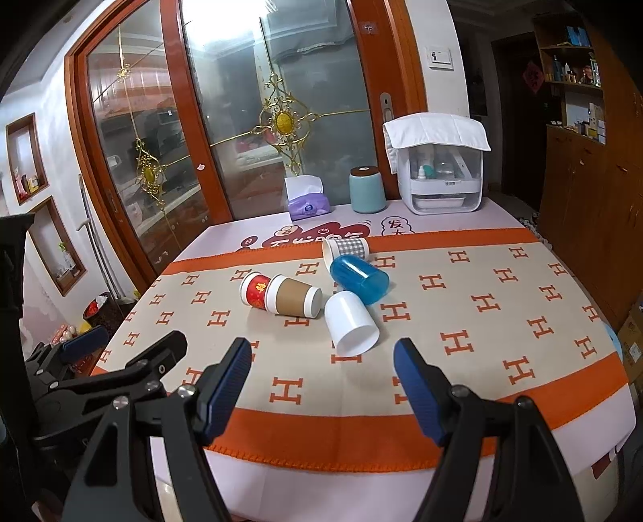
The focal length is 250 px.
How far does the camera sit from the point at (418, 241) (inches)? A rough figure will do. Roughly 22 inches from the viewpoint.
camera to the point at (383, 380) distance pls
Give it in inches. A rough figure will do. Somewhere near 12 inches.
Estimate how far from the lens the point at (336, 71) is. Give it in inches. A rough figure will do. Its depth is about 23 inches.
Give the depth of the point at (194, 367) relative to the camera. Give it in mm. Estimated at 375 millimeters.
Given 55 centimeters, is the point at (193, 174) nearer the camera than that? No.
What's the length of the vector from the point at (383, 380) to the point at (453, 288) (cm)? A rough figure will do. About 23 centimeters apart.
